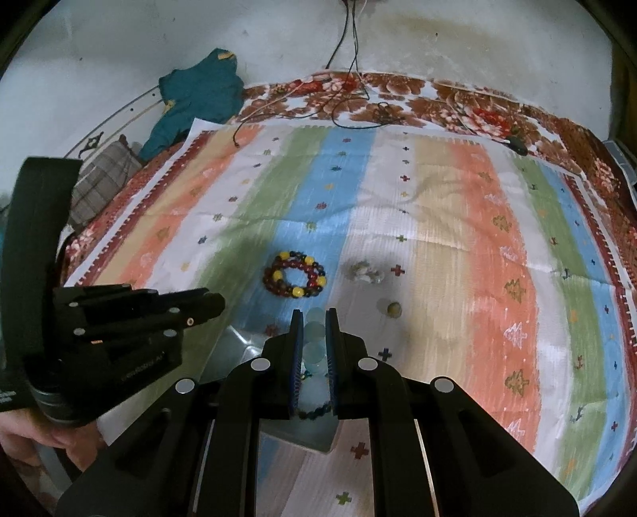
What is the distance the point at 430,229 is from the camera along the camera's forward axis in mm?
355

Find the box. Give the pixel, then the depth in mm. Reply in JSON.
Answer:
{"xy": [315, 412], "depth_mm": 230}

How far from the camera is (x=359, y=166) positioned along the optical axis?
482 mm

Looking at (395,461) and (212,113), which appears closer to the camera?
(395,461)

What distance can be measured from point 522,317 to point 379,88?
2.748 feet

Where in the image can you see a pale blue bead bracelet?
(313, 338)

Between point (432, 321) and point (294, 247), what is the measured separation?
22.6cm

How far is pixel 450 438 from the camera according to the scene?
0.140 ft

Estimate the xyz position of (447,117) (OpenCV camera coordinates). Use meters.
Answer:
(0.399, -0.441, 0.585)

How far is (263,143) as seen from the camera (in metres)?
0.60

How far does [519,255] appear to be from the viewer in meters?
0.30

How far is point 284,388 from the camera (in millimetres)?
69

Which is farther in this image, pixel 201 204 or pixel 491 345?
pixel 201 204

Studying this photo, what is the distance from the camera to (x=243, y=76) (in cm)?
85.8

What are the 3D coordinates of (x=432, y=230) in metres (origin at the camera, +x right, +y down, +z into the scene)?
(0.180, -0.047, 0.354)

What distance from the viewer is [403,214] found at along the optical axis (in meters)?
0.38

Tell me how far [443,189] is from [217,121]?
2.585 feet

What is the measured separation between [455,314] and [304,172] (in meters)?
0.39
